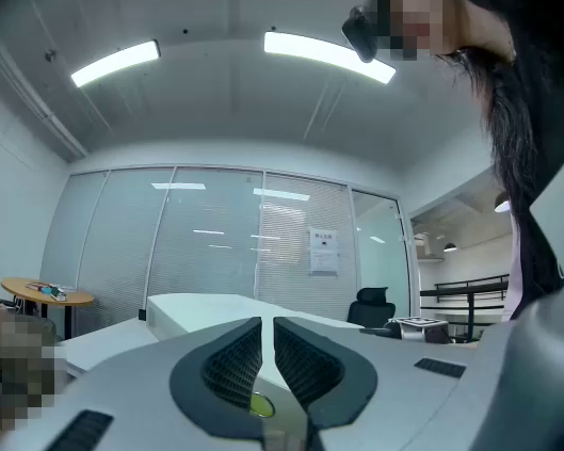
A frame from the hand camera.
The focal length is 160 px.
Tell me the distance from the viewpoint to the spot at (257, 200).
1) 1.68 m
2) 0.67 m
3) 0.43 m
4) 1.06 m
1) 1.68 m
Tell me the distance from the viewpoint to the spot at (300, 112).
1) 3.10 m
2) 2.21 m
2) 2.21 m
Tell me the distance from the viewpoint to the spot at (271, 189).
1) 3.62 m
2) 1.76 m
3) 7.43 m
2) 1.76 m
